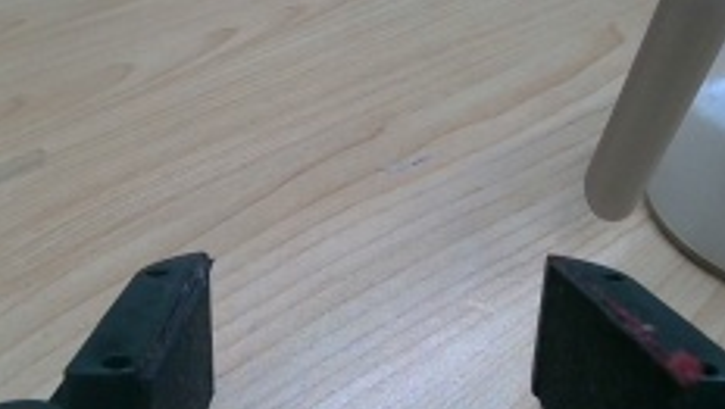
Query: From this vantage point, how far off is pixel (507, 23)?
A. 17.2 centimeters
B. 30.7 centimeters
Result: B
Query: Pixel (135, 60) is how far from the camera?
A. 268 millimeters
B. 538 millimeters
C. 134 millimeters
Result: A
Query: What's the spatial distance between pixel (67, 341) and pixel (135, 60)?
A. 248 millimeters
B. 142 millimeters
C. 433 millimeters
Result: B
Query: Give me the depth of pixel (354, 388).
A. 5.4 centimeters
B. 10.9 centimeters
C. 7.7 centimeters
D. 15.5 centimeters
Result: D
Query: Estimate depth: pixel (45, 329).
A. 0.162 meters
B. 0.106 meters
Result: A
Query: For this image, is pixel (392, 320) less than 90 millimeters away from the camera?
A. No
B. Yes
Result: A
